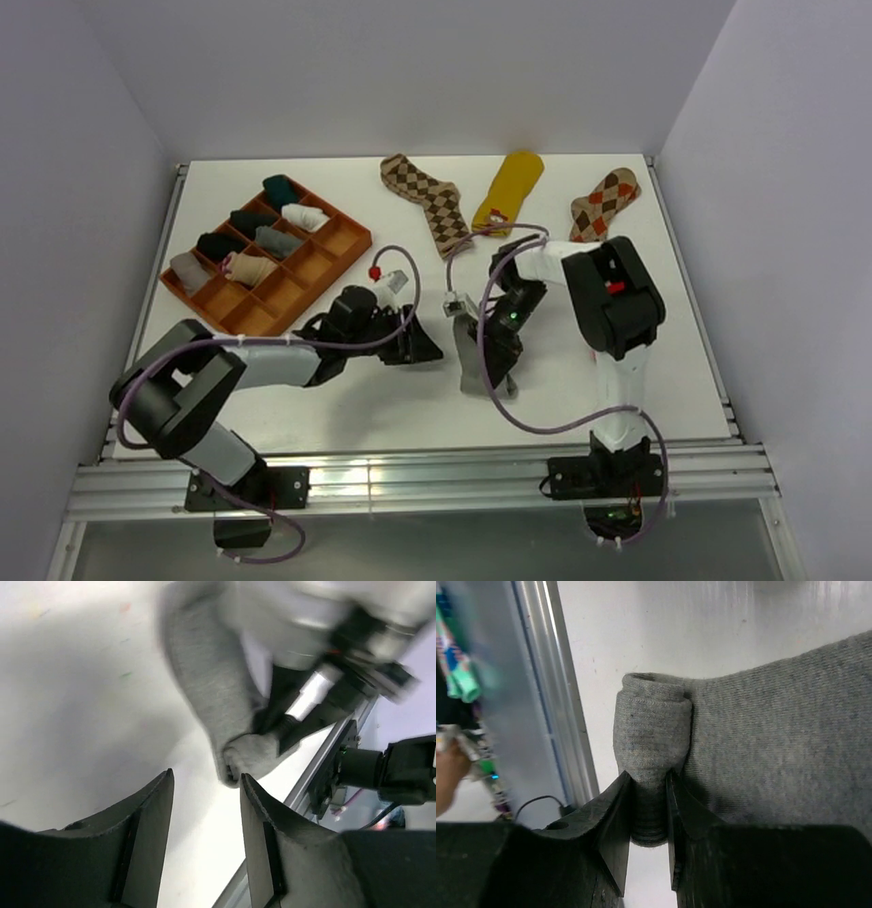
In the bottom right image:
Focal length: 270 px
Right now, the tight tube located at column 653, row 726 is 3.6cm from the gripper tips.
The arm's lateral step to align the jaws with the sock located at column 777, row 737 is 5.2cm right.
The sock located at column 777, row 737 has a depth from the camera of 10.6cm.
